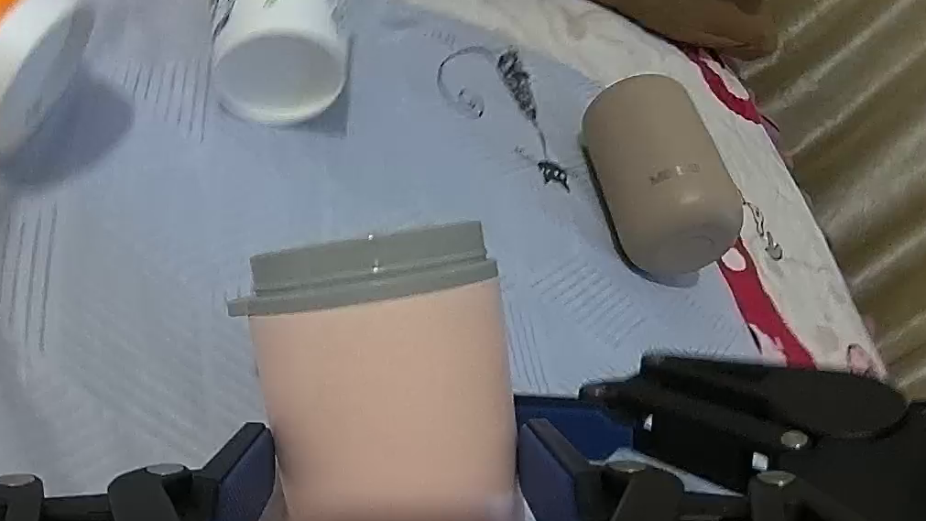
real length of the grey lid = 2.0 inches
